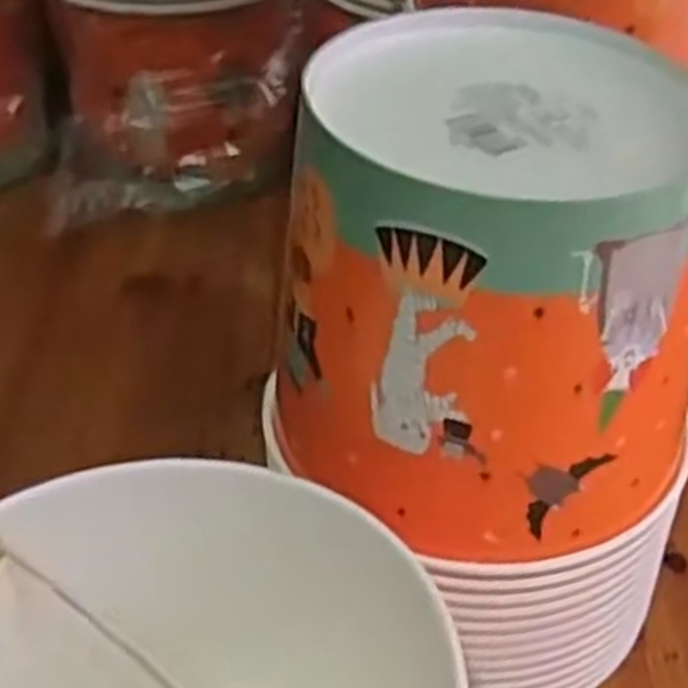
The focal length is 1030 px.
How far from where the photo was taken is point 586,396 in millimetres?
309

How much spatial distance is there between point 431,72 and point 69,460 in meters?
0.29

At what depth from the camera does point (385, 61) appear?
0.34 meters

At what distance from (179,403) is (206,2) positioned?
22.9cm

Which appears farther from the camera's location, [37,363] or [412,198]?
[37,363]

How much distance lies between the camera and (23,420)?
1.817 feet

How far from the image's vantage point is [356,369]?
325 millimetres

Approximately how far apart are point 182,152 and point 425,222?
15.71 inches

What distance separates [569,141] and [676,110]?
0.131 feet

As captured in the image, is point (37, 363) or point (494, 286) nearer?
point (494, 286)

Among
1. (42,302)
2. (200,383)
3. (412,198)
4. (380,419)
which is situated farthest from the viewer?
(42,302)

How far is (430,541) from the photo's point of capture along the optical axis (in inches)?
13.47

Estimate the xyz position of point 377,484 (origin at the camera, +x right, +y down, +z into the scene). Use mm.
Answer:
(11, 46, 341)

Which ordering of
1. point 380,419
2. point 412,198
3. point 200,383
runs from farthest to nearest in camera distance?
point 200,383 > point 380,419 > point 412,198

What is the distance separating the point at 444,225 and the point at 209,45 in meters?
0.38

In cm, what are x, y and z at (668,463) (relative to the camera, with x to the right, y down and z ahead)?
(11.5, 4.2, 35.5)

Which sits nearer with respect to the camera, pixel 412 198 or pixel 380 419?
pixel 412 198

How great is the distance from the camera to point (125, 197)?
66.4 cm

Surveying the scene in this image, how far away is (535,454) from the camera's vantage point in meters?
0.32

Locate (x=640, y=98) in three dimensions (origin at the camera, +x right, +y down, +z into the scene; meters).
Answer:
(0.099, -0.082, 0.338)

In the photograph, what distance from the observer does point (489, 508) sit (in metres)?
0.33

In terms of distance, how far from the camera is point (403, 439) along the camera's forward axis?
32.5 centimetres

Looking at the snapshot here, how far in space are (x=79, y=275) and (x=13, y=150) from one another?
10.9cm
